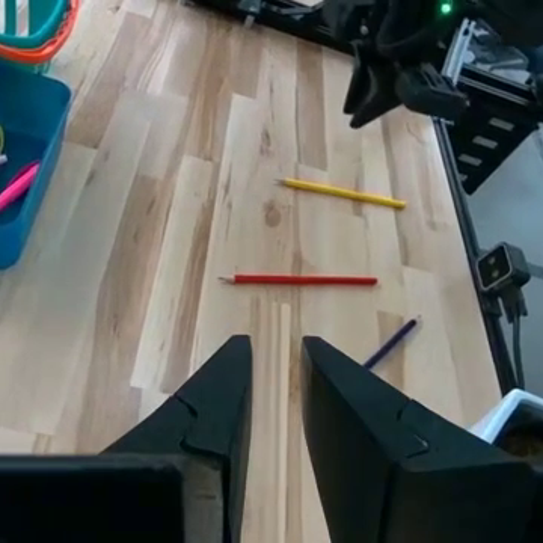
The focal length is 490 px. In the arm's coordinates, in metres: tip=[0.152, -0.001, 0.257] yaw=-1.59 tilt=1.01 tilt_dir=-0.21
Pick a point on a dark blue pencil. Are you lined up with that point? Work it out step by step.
Dark blue pencil: at (408, 326)
Going straight down, the gripper lands at: (138, 541)
Error right in the image ≈ 0.251 m
Error up in the image ≈ 0.206 m
Image right, in the arm's axes = (cos(yaw), sin(yaw)) = (cos(-1.59), sin(-1.59)) = (-0.019, -1.000)
Image up, in the arm's axes = (-sin(yaw), cos(yaw)) = (1.000, -0.019)
Move = error right × image right + error up × image up = 0.251 × (-0.019, -1.000) + 0.206 × (1.000, -0.019) = (0.201, -0.255) m
Target = tip + move = (0.152, -0.001) + (0.201, -0.255) = (0.353, -0.256) m
Length of the move = √(0.201² + (-0.255)²) = 0.325 m
Lined up (within 0.02 m)? 0.325 ≥ 0.02, so no
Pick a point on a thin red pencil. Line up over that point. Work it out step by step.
Thin red pencil: at (243, 278)
Going straight down, the gripper lands at: (138, 541)
Error right in the image ≈ 0.074 m
Error up in the image ≈ 0.229 m
Image right, in the arm's axes = (cos(yaw), sin(yaw)) = (cos(-1.59), sin(-1.59)) = (-0.019, -1.000)
Image up, in the arm's axes = (-sin(yaw), cos(yaw)) = (1.000, -0.019)
Move = error right × image right + error up × image up = 0.074 × (-0.019, -1.000) + 0.229 × (1.000, -0.019) = (0.228, -0.078) m
Target = tip + move = (0.152, -0.001) + (0.228, -0.078) = (0.380, -0.079) m
Length of the move = √(0.228² + (-0.078)²) = 0.241 m
Lined up already (within 0.02 m)? 0.241 ≥ 0.02, so no
